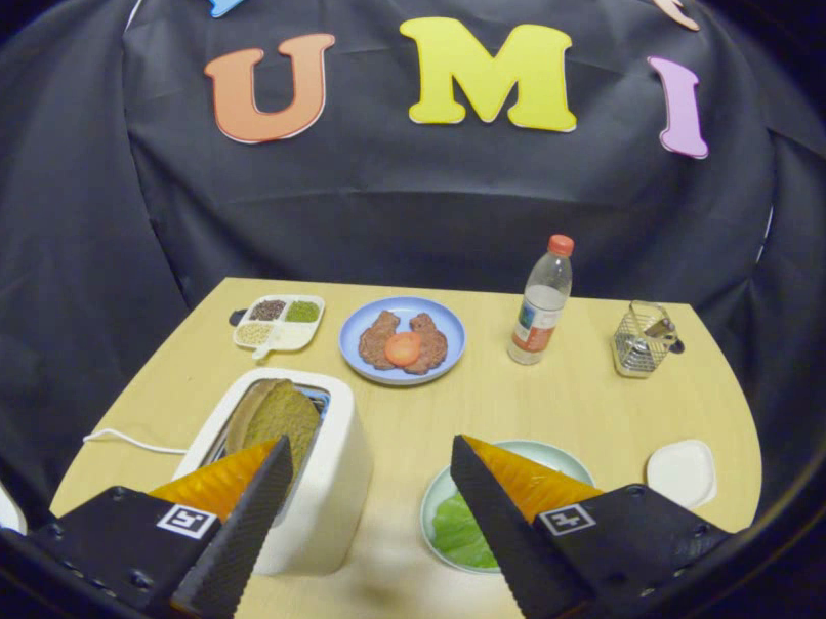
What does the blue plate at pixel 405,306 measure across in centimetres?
20.5
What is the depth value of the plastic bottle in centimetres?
38.7
